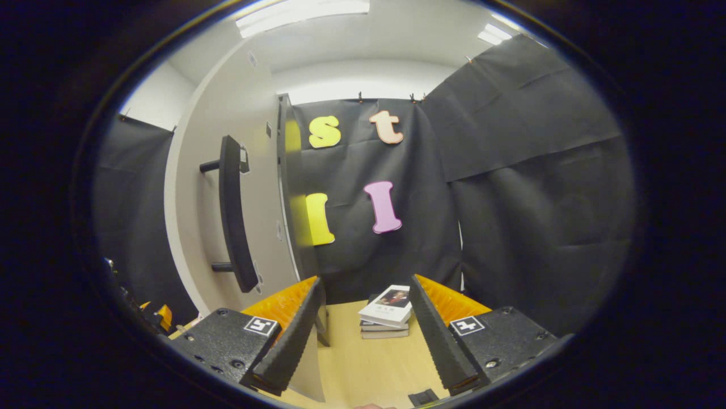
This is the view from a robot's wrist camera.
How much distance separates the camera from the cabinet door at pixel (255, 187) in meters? 0.287 m
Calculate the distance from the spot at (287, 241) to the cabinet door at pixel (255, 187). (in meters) 0.209 m
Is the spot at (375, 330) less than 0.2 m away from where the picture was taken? no
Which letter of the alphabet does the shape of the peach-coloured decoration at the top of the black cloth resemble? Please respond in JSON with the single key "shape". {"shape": "letter t"}
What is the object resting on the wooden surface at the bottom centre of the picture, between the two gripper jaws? It is a small stack of books.
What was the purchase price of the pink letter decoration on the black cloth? The price of the pink letter decoration cannot be determined from the photo.
